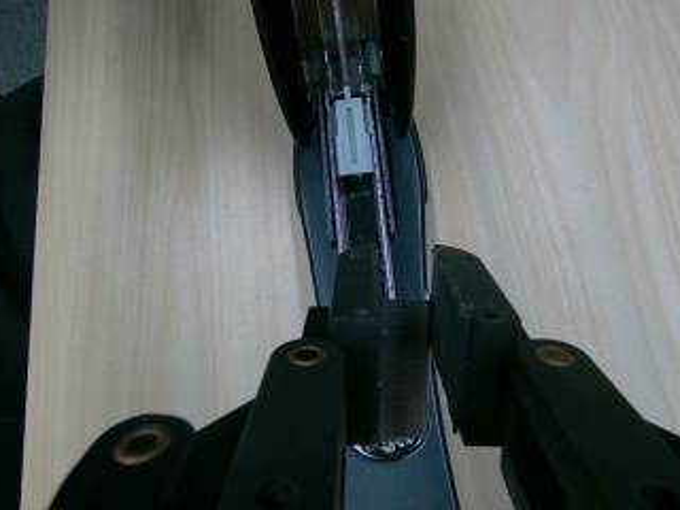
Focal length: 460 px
Find the depth of the small grey pusher at pixel (353, 137). Tell me briefly. I'd estimate 157 mm.
What's the distance to point (1, 49) from the camera position? Tell me briefly. Roughly 1000 mm.
distance from camera to point (362, 330)? Tell me briefly. Roughly 76 mm.
Verify: point (296, 368) has smaller depth from the camera than point (466, 453). yep
What distance is point (347, 137) from the camera at? Tell me briefly. It's about 157 mm away.
How far is point (175, 383) from where the picture was taken? Tell me briefly. Point (175, 383) sits about 188 mm away.
